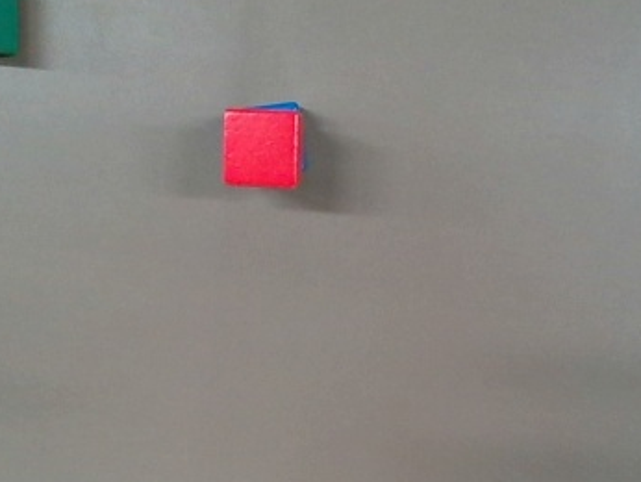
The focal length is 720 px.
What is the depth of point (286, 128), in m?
0.469
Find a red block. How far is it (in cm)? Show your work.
Location: (263, 149)
Edge pixels: (263, 106), (263, 188)
Size in pixels = 188 - 106 = 82 px
Real size ≈ 5.2 cm
Distance = focal length * real size / size in pixels = 720 * 5.2 / 82 = 45.7 cm
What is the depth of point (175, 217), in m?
0.585
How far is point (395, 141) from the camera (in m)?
0.560
